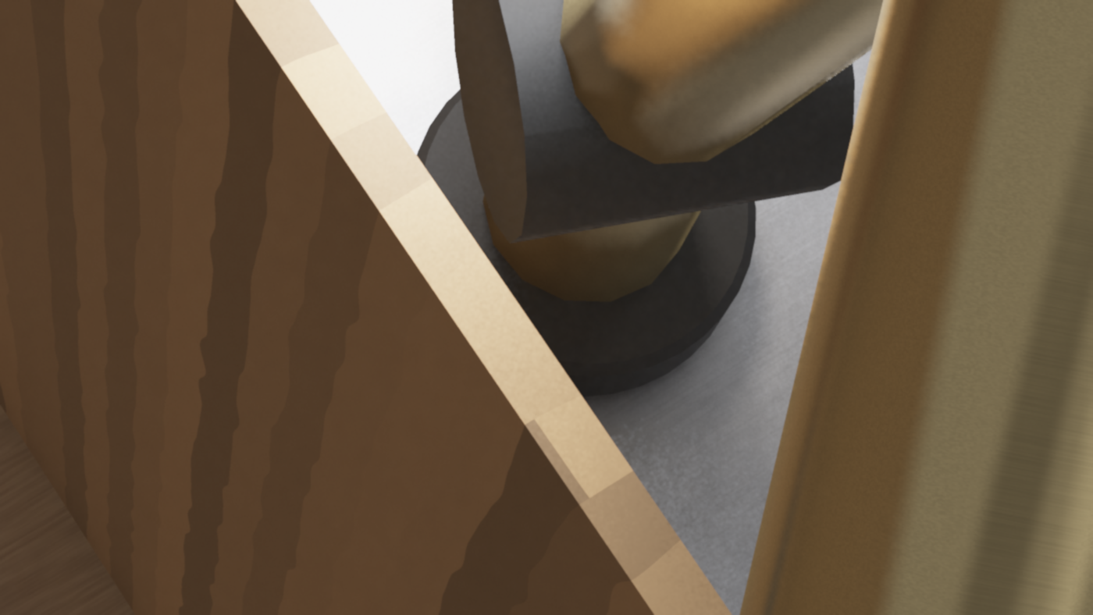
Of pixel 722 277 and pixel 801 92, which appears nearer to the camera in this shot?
pixel 801 92

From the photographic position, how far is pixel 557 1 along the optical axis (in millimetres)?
927

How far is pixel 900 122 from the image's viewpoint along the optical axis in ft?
1.680

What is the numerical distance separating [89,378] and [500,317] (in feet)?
2.459

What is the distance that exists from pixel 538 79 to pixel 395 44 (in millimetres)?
245

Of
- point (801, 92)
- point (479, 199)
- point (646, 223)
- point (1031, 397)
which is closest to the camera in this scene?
point (1031, 397)

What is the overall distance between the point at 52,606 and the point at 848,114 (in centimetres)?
116.0

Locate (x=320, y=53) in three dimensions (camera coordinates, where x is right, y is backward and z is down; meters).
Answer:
(-0.071, -0.913, -0.080)

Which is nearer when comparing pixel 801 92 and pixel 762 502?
pixel 801 92

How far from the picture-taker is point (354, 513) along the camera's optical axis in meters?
1.176

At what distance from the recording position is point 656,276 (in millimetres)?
1099

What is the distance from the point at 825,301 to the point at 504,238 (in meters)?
0.558

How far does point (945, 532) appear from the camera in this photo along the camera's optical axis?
508mm

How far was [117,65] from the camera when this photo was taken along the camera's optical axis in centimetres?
111.5

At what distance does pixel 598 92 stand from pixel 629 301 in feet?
0.683

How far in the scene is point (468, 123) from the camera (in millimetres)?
1012

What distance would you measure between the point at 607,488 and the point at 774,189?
0.462ft

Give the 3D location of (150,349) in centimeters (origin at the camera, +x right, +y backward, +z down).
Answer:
(-18.9, -138.5, 2.0)

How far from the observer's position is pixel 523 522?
0.949 metres

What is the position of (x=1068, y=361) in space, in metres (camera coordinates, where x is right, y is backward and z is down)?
(0.090, -0.501, 0.009)

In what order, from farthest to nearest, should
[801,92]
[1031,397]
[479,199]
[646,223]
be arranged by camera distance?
[479,199], [646,223], [801,92], [1031,397]

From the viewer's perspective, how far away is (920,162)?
50.9 centimetres
